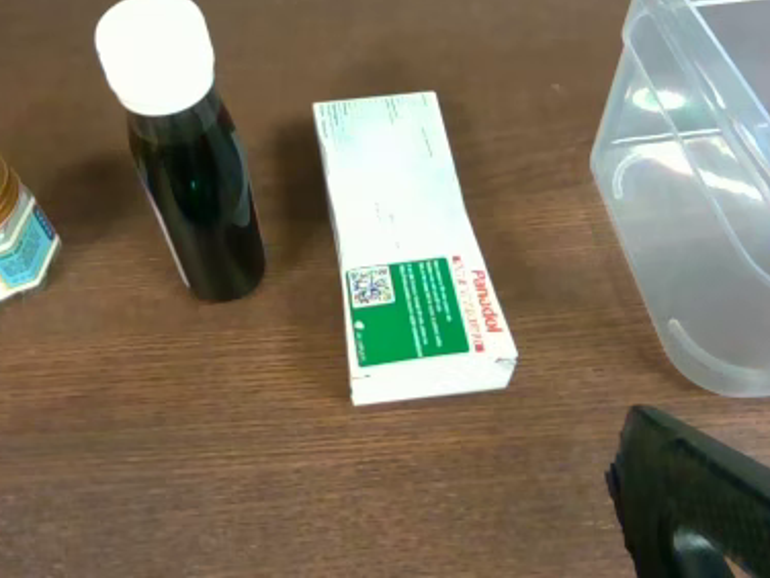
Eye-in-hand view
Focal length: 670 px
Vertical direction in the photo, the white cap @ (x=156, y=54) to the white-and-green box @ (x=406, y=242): down.
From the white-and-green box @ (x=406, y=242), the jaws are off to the left as seen in the photo.
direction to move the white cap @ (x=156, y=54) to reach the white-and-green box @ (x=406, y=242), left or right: right
